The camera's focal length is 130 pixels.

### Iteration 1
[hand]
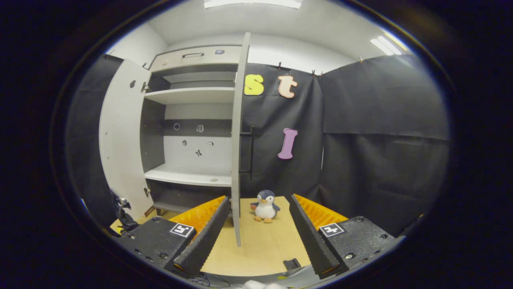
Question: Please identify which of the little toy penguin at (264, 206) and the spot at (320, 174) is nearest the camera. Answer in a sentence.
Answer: Depth-wise, of the little toy penguin at (264, 206) and the spot at (320, 174), the nearer is the little toy penguin at (264, 206).

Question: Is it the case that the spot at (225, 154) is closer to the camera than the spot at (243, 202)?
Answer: yep

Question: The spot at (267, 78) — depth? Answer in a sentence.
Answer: From the lens, the spot at (267, 78) is about 39 inches away.


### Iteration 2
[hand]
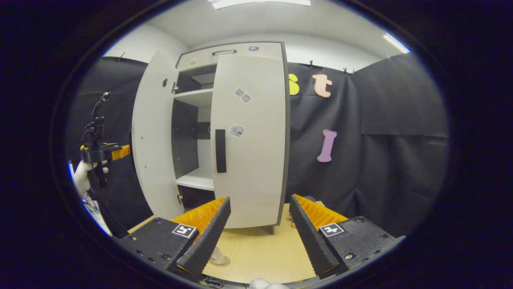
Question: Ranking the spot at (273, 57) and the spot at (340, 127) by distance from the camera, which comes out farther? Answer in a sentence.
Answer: Of the spot at (273, 57) and the spot at (340, 127), the one sitting further away is the spot at (340, 127).

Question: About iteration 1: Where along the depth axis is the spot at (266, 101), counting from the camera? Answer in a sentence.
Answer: The camera sees the spot at (266, 101) at a depth of 41 inches.

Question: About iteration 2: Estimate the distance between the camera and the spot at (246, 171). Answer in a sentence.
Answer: The distance between the camera and the spot at (246, 171) comes out to 17 inches.

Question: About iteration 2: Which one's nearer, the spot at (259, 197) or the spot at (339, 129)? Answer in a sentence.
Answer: Looking at the spot at (259, 197) and the spot at (339, 129), what sits nearer the lens is the spot at (259, 197).

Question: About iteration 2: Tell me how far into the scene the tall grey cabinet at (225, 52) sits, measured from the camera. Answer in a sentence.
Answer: The tall grey cabinet at (225, 52) has a depth from the camera of 16 inches.

